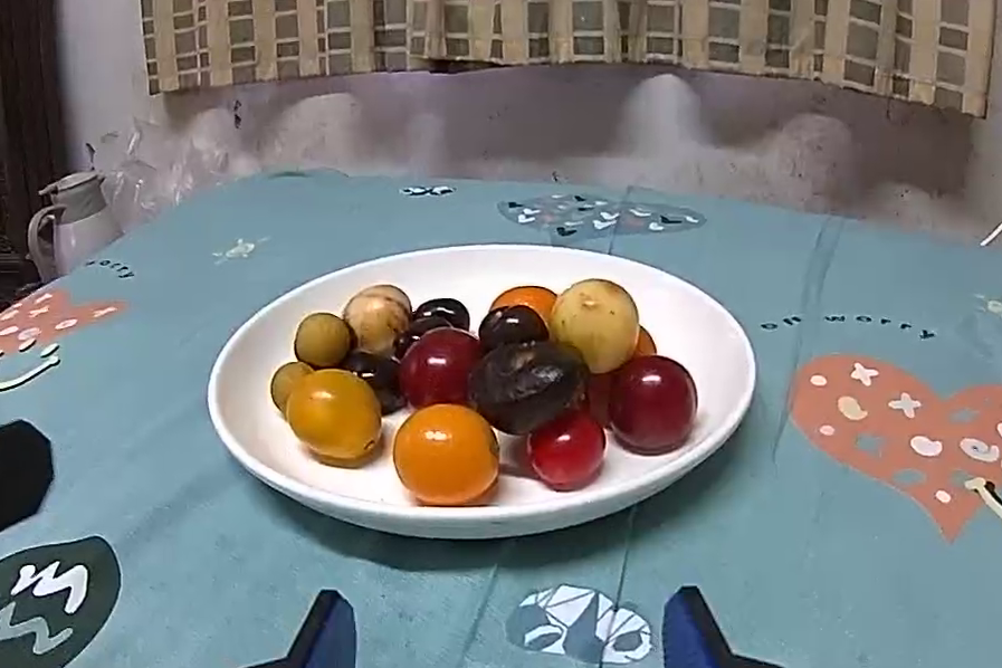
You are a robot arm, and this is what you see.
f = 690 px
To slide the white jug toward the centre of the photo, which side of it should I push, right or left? Left.
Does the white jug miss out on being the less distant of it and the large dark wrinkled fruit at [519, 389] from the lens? Yes.
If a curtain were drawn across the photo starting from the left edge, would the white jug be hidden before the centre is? Yes.
